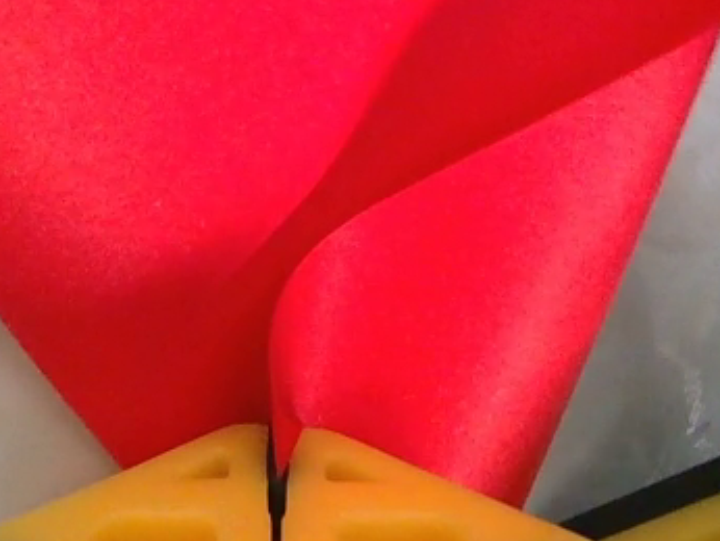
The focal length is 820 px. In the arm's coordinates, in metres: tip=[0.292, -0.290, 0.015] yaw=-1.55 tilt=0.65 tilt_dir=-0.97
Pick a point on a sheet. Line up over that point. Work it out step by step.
Sheet: at (244, 19)
Where the gripper would land: (267, 461)
Error right in the image ~ -0.005 m
Error up in the image ~ 0.051 m
Image right, in the arm's axes = (cos(yaw), sin(yaw)) = (cos(-1.55), sin(-1.55)) = (0.021, -1.000)
Image up, in the arm's axes = (-sin(yaw), cos(yaw)) = (1.000, 0.021)
Move = error right * image right + error up * image up = -0.005 * (0.021, -1.000) + 0.051 * (1.000, 0.021) = (0.051, 0.006) m
Goal = tip + move = (0.292, -0.290) + (0.051, 0.006) = (0.343, -0.284) m
Distance to move = sqrt(0.051**2 + 0.006**2) = 0.051 m
Lined up to begin with (within 0.02 m)? 0.051 >= 0.02, so no
